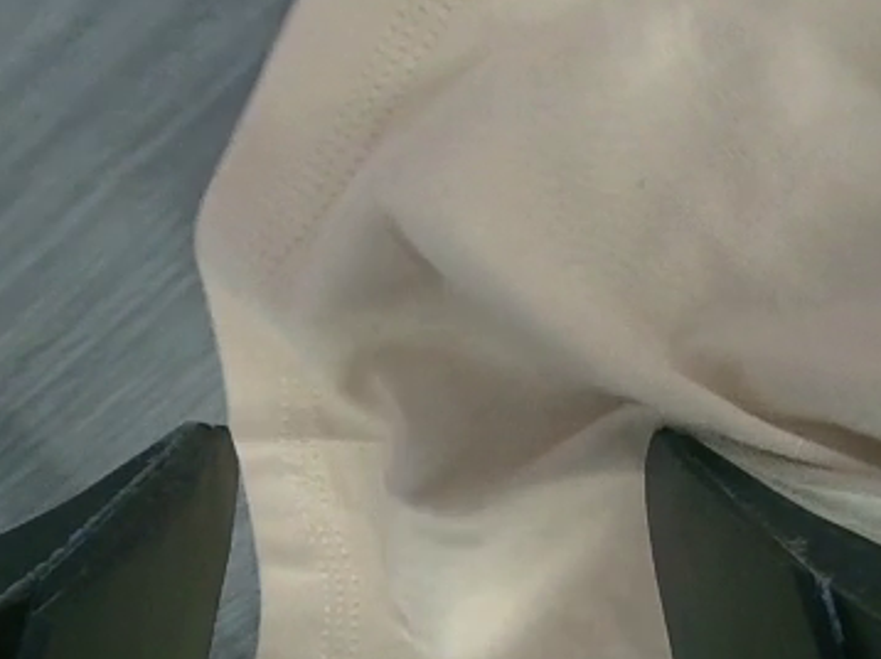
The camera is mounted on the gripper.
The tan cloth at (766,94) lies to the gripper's right.
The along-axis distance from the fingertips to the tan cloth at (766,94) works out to 4 cm.
